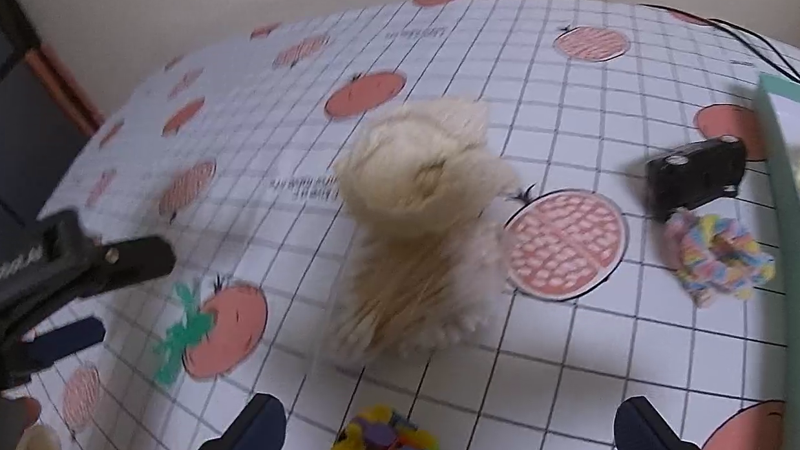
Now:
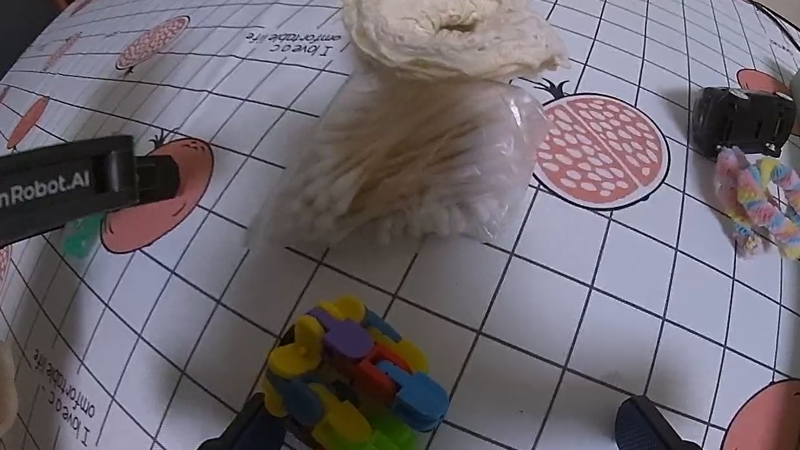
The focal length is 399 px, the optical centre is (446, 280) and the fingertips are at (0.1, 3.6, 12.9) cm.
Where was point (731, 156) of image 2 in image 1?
[677, 221]
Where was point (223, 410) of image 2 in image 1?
out of view
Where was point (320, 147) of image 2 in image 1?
[344, 297]
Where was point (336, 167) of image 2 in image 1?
[358, 311]
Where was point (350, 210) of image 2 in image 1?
[373, 341]
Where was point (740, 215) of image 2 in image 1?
[690, 274]
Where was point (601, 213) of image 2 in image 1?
[568, 302]
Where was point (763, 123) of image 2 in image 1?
[710, 174]
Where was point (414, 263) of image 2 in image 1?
[427, 370]
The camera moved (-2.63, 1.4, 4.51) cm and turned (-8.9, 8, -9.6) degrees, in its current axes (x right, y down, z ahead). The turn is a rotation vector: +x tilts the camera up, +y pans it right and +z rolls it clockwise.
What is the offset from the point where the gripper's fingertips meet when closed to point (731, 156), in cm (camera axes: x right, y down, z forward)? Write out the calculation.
In image 1: (677, 221)
Lens distortion: too large to triangulate
Depth: about 12.8 cm
Right of the camera: about 11.8 cm
Down from the camera: about -5.1 cm
From the fingertips = (right, down, depth) - fingertips = (11.8, -5.1, 12.8) - (0.1, 3.6, 12.9) = (11.7, -8.7, -0.1) cm
Between the fingers? no
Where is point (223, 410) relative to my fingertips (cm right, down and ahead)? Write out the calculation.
In image 1: out of view, so can't triangulate
Depth: about 11.2 cm
Right of the camera: about -7.3 cm
Down from the camera: about 4.3 cm
From the fingertips = (right, down, depth) - fingertips = (-7.3, 4.3, 11.2) - (0.1, 3.6, 12.9) = (-7.4, 0.7, -1.7) cm
Between the fingers? no
